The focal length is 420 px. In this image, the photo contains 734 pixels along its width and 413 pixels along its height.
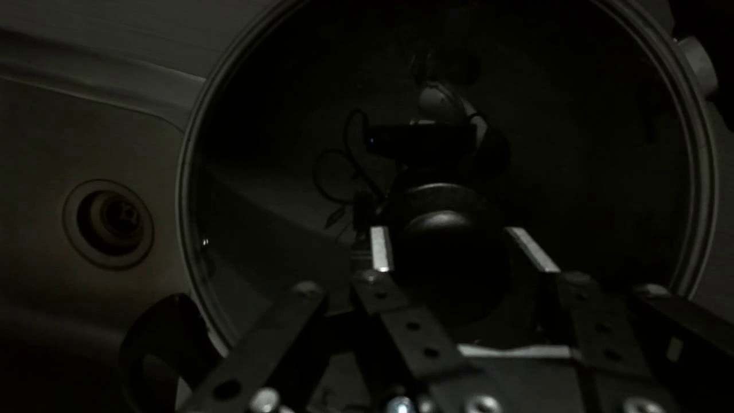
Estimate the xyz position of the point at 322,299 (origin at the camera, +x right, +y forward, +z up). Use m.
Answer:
(-0.012, 0.114, -0.025)

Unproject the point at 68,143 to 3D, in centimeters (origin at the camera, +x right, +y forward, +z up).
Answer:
(-38.0, 53.4, 8.2)

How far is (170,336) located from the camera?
269 mm

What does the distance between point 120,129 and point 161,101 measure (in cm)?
26.9

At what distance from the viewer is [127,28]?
0.295 meters

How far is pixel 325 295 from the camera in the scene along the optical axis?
0.380 ft

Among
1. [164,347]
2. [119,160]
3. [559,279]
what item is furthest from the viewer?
[119,160]

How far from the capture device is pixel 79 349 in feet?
1.981

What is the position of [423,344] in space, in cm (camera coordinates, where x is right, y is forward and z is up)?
(1.2, 9.0, -2.9)

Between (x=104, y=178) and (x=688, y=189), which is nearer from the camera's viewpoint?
(x=688, y=189)

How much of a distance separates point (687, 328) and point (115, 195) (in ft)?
1.995

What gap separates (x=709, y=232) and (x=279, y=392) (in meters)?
0.192

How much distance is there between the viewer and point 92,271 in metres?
0.584

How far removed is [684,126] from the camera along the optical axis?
0.177m

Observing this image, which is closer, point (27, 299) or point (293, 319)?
point (293, 319)

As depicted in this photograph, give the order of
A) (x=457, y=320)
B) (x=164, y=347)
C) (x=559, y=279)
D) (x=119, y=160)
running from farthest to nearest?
(x=119, y=160), (x=164, y=347), (x=457, y=320), (x=559, y=279)

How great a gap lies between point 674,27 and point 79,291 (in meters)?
0.704

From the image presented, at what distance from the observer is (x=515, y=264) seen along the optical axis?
158mm

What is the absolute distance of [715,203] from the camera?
17.9 cm

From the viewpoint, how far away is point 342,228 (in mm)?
299

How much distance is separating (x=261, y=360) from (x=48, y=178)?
61.8 cm

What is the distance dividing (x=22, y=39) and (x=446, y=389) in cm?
37.8

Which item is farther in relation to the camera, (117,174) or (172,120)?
(117,174)
